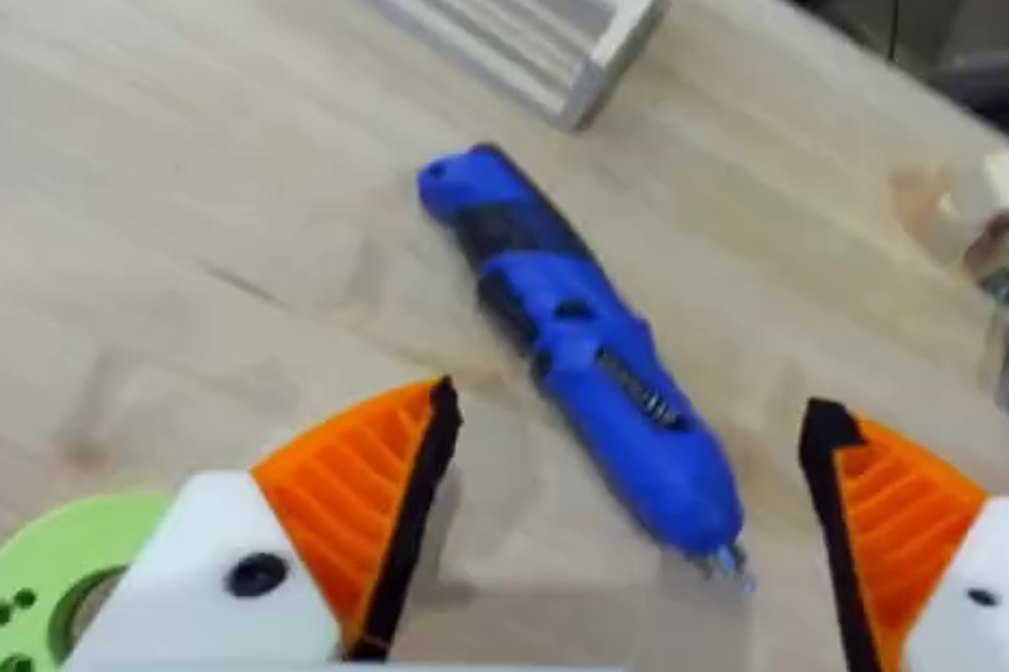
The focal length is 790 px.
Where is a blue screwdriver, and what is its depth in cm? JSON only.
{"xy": [584, 360], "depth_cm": 32.1}
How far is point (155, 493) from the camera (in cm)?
27.4
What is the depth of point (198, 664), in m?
0.131
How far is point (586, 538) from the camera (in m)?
0.340
